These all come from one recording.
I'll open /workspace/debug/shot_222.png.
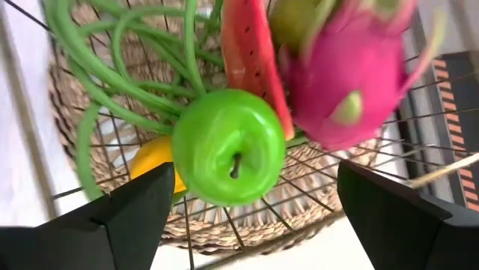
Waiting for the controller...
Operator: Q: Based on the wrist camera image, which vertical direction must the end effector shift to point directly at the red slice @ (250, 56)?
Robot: Up.
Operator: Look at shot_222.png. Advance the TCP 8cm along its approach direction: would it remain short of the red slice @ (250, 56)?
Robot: Yep.
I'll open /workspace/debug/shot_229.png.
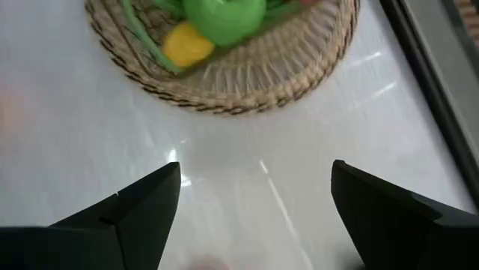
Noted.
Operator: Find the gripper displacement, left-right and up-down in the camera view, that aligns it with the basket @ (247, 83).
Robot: 0.0cm to the left / 0.4cm up.
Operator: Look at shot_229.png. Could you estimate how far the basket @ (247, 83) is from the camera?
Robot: 31.9cm.
